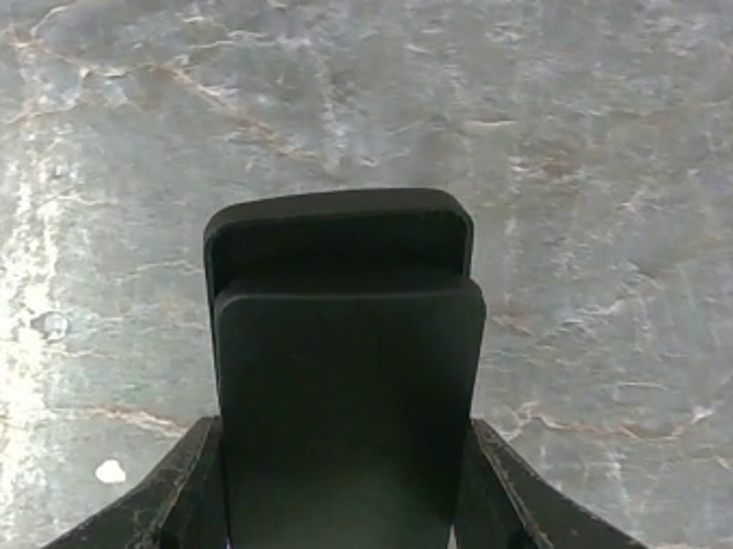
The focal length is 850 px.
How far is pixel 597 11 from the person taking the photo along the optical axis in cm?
21.2

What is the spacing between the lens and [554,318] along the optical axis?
0.719 feet

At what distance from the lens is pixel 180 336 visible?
0.215 m

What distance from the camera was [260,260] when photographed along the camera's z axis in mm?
118

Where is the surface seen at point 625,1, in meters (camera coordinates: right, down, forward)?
(0.064, -0.067, 0.212)

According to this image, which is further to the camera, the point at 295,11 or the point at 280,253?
the point at 295,11

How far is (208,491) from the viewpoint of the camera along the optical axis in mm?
116

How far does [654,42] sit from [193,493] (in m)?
0.166

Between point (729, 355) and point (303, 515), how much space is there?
0.454 feet

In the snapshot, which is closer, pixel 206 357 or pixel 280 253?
pixel 280 253

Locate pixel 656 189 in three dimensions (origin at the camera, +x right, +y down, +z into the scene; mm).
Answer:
(74, -21, 217)

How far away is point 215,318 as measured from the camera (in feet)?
0.379

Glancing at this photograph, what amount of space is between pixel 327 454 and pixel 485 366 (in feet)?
0.319

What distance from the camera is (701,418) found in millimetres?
224

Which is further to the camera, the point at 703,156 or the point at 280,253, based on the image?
the point at 703,156

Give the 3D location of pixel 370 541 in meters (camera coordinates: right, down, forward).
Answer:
(0.001, 0.045, 0.140)

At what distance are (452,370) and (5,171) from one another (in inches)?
5.45

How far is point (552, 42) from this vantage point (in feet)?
0.697

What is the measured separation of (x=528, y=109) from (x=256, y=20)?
7.0cm

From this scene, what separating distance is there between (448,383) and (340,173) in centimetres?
9.9

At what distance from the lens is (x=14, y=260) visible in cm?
21.1
